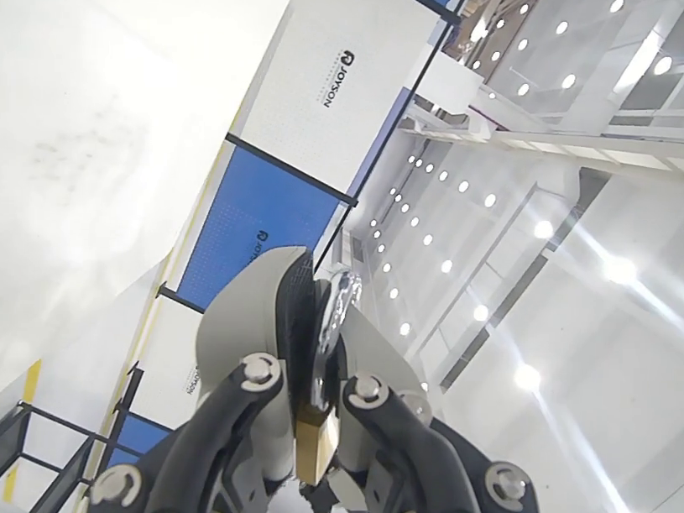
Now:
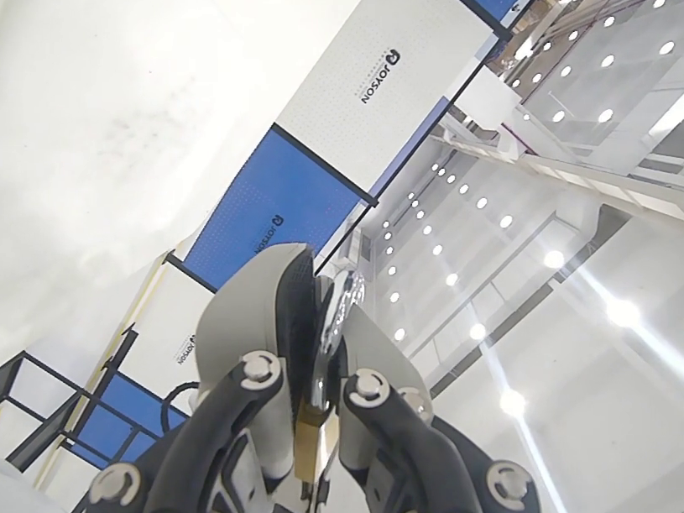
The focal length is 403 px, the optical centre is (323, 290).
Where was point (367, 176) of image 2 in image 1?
[343, 178]
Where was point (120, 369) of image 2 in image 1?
[131, 409]
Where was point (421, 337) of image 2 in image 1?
[427, 328]
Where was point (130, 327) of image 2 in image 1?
[135, 366]
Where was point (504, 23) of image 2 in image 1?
[450, 7]
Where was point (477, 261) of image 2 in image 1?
[468, 244]
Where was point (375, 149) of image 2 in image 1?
[347, 151]
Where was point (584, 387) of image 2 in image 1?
[594, 350]
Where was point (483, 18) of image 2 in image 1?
[429, 6]
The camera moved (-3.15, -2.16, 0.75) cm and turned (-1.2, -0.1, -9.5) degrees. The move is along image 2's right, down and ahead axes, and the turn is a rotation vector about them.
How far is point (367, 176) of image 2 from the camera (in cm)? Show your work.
Same point in image 1: (343, 178)
Lens distortion: small
Corrected for the turn = (343, 178) rotated by (1.2, 0.1, 9.5) degrees = (363, 174)
Disparity in x = 363 − 367 = -4 px, too small to triangulate
Estimated depth ≈ 347.2 cm
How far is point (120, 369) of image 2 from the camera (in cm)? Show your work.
Same point in image 1: (131, 409)
Lens distortion: small
Corrected for the turn = (131, 409) rotated by (1.2, 0.1, 9.5) degrees = (117, 367)
Disparity in x = 117 − 120 = -3 px, too small to triangulate
Estimated depth ≈ 524.7 cm
